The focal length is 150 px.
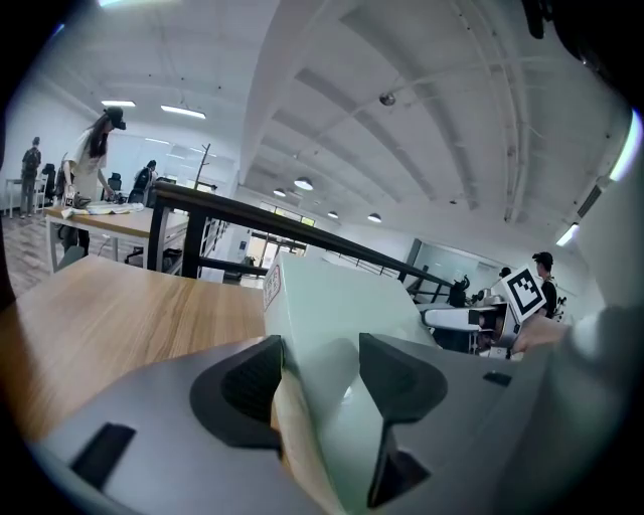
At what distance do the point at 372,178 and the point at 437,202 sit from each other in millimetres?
2716

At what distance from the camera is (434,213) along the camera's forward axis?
5.081m

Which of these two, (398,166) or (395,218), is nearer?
(398,166)

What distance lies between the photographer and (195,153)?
343.0 centimetres

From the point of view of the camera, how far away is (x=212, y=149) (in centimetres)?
363.7

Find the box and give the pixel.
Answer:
(331,297)

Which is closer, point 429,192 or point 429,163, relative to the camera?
point 429,163

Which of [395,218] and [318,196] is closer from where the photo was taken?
[395,218]

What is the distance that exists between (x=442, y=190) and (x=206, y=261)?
622.1 centimetres

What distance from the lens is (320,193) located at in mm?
7627

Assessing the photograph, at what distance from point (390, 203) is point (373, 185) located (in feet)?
4.954

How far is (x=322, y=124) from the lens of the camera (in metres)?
3.191

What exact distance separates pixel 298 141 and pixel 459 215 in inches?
242.00

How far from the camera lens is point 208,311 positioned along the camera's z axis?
311mm

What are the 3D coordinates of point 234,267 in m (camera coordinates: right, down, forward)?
(-0.352, 0.027, 0.577)

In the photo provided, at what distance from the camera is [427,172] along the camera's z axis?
142.60 inches

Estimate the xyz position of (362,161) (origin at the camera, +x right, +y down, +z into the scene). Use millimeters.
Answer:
(1382, -3289, 4451)

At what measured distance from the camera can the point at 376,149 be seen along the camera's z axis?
3548 millimetres
